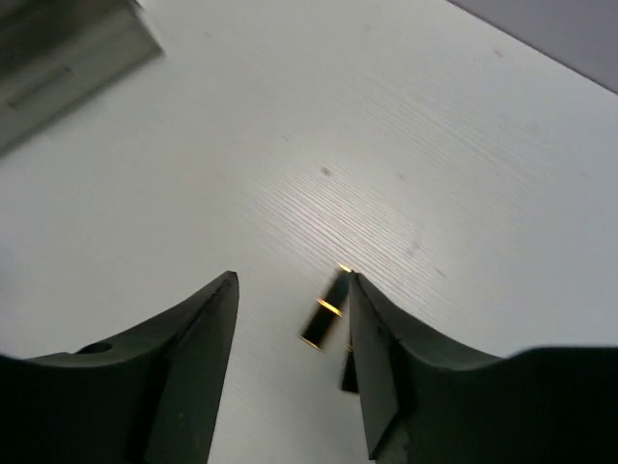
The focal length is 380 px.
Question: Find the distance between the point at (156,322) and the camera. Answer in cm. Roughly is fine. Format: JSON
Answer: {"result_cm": 9}

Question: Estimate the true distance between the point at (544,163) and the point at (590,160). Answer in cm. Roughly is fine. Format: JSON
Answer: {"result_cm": 4}

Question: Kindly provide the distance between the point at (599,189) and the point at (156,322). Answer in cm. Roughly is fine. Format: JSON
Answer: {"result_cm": 39}

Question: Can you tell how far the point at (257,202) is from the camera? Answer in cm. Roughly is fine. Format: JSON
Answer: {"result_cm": 38}

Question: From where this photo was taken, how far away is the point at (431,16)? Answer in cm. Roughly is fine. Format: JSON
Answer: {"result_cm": 38}

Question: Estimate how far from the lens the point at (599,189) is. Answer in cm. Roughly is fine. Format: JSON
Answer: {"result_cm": 34}

